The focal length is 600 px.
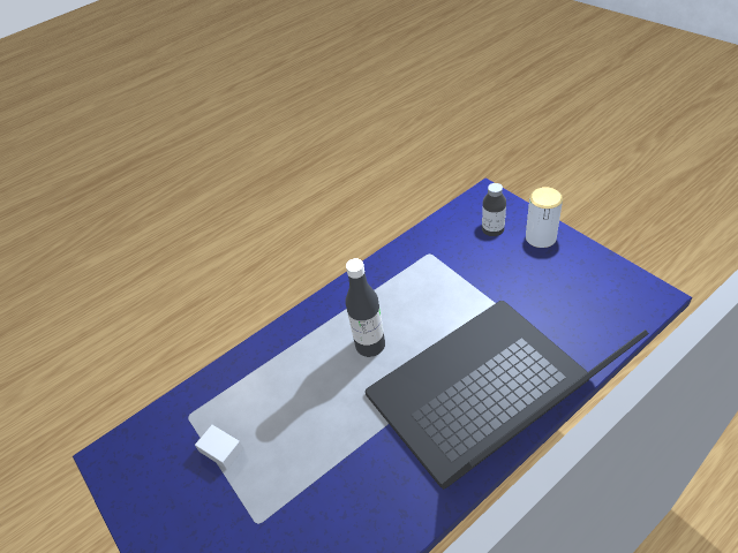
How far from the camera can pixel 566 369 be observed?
1.08m

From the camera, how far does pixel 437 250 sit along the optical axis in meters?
1.33

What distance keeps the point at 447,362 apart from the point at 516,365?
124mm

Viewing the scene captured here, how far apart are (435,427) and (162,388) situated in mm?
1393

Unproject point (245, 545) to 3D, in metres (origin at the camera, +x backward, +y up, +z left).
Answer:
(-0.950, -0.428, 0.197)

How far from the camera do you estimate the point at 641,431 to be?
1.842ft

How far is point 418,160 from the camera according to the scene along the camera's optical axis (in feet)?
9.30

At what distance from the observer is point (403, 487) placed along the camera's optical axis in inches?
38.70

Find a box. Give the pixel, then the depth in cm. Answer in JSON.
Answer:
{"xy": [219, 446], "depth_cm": 104.1}

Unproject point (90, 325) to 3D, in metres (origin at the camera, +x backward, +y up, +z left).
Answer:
(-2.372, -0.194, 1.105)

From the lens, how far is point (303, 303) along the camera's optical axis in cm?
127.6

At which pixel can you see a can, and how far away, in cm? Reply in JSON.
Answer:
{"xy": [543, 217], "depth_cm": 123.3}

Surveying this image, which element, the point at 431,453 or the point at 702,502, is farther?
the point at 702,502

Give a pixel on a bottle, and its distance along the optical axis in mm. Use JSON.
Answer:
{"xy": [363, 311], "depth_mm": 1061}

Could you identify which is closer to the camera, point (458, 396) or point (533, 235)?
point (458, 396)

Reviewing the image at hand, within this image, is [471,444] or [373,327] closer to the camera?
[471,444]

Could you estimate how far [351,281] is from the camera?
1.03m

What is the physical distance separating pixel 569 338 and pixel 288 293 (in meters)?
1.41

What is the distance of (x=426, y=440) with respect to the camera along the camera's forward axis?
3.348ft

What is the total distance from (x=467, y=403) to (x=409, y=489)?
0.18 metres

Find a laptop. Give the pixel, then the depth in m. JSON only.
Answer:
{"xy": [477, 389], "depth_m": 1.073}
